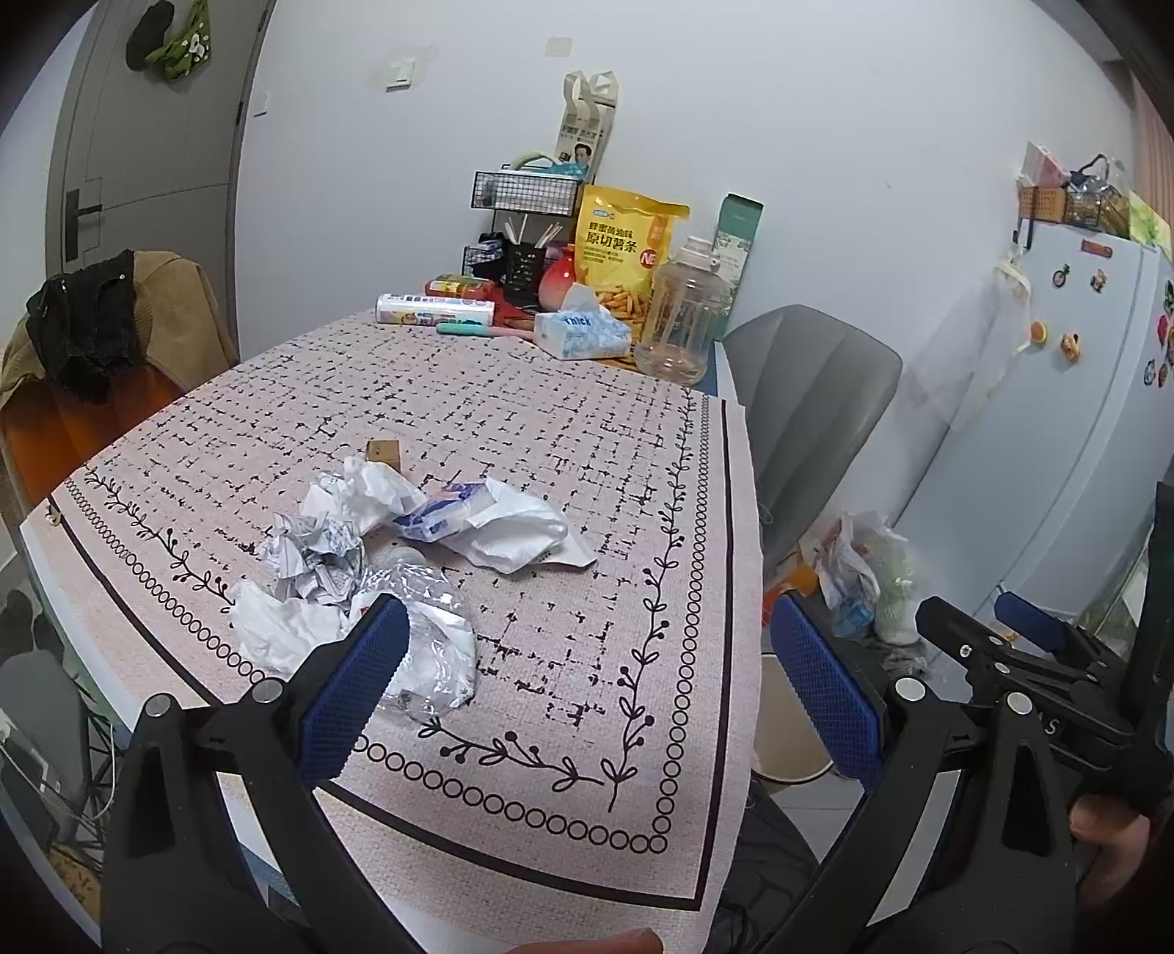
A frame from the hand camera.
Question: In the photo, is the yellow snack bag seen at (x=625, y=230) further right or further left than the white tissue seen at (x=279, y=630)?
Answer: right

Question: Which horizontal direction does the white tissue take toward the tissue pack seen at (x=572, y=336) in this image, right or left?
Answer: right

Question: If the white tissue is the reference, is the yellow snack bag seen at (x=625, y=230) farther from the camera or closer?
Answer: farther

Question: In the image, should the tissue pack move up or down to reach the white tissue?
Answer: down

